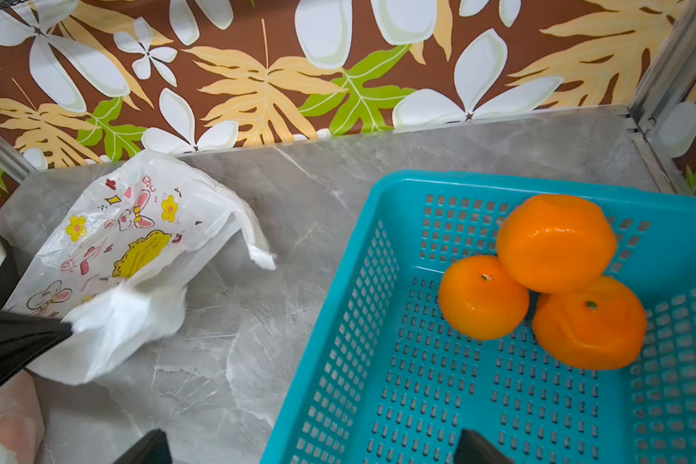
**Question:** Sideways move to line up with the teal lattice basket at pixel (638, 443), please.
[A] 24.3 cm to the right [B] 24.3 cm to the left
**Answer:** A

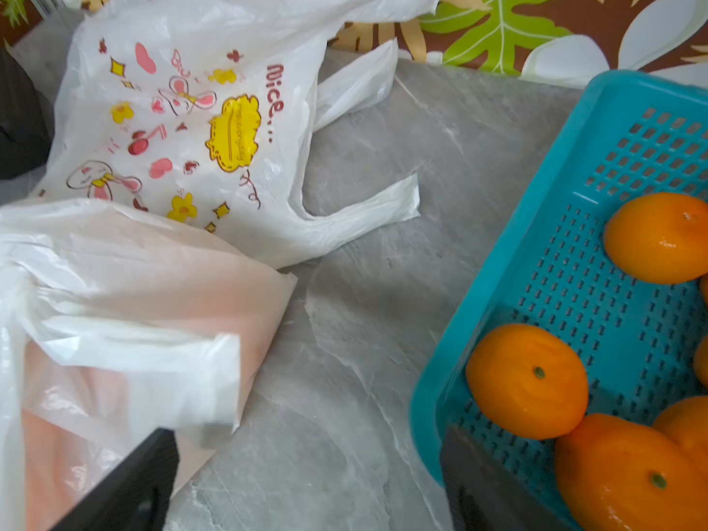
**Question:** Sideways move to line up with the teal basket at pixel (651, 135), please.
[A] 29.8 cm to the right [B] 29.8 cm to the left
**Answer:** A

